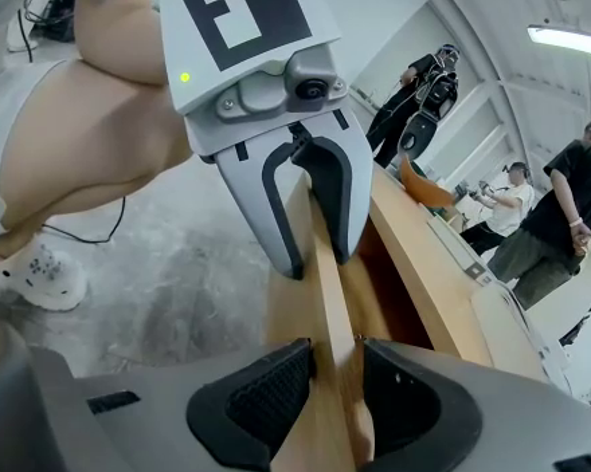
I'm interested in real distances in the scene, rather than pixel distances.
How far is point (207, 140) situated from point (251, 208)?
4.8 cm

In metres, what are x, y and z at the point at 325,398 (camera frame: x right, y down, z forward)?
(0.014, 0.093, 0.096)

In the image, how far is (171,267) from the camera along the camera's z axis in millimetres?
529

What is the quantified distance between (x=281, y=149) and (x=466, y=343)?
18.6 centimetres

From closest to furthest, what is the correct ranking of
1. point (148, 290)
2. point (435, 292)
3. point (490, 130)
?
1. point (435, 292)
2. point (148, 290)
3. point (490, 130)

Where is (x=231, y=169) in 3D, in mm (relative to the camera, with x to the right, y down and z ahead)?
(-39, -40, 121)

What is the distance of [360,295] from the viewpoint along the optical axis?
0.844 feet

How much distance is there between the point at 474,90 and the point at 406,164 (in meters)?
3.35

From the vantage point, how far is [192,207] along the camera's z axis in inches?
28.25

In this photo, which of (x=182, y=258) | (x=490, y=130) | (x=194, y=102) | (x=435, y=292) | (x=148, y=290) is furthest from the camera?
(x=490, y=130)

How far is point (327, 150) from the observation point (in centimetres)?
12.7

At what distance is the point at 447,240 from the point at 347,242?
31.6 cm

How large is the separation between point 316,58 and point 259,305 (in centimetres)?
60.3

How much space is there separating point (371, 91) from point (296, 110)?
9.545 feet

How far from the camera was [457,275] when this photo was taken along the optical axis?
0.23 metres

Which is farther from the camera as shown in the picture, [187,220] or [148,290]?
[187,220]

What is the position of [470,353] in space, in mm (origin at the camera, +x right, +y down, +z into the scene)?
(119, 84, 96)

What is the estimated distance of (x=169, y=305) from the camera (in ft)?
1.51

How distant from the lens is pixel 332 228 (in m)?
0.15

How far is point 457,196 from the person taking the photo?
334.9cm

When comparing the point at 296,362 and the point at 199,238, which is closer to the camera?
the point at 296,362

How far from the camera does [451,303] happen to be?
138 mm

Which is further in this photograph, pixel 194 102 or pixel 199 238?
pixel 199 238
